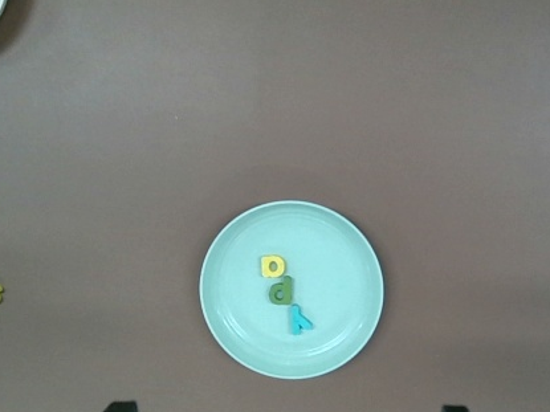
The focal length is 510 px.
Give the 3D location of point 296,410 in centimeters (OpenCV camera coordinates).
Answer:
(2.5, 24.0, 59.2)

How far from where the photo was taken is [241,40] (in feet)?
1.822

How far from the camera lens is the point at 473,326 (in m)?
0.554

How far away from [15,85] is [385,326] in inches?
19.15

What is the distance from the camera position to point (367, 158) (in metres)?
0.551

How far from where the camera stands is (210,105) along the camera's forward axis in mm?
567

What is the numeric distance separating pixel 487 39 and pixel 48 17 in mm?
465

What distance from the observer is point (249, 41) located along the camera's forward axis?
0.554 meters

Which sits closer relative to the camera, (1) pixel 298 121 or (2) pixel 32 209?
(1) pixel 298 121

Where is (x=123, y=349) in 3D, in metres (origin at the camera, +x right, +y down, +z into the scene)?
(-0.175, 0.168, 0.612)

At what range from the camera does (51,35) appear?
1.910 ft

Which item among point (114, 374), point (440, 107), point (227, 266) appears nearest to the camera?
point (440, 107)

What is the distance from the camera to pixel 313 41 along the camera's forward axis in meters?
0.546

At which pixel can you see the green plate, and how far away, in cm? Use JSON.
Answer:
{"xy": [345, 255], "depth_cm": 55.7}

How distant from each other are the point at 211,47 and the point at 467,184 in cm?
31.1

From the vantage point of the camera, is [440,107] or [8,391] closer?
[440,107]

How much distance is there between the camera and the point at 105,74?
22.79 inches

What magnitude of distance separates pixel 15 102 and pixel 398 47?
16.52 inches
